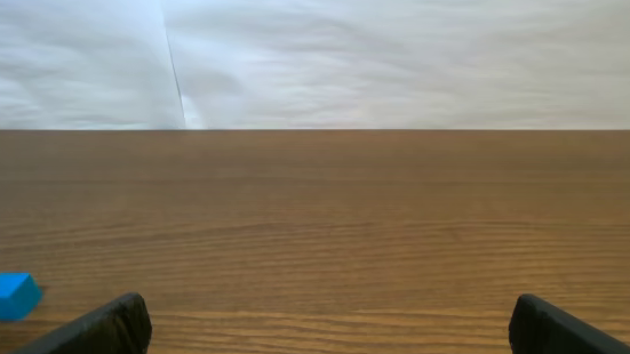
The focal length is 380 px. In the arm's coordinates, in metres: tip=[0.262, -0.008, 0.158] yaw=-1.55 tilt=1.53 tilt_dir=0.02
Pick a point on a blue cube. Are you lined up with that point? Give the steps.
Blue cube: at (8, 297)
Spot straight below the gripper: below the image
Gap right in the image ~ -0.255 m
Gap up in the image ~ 0.137 m
Image right, in the arm's axes = (cos(yaw), sin(yaw)) = (cos(-1.55), sin(-1.55)) = (0.021, -1.000)
Image up, in the arm's axes = (-sin(yaw), cos(yaw)) = (1.000, 0.021)
Move = gap right * image right + gap up * image up = -0.255 * (0.021, -1.000) + 0.137 * (1.000, 0.021) = (0.132, 0.258) m
Target = tip + move = (0.262, -0.008) + (0.132, 0.258) = (0.394, 0.250) m
Distance to move = sqrt(0.132**2 + 0.258**2) = 0.290 m
Lined up (within 0.02 m)? 0.290 >= 0.02, so no
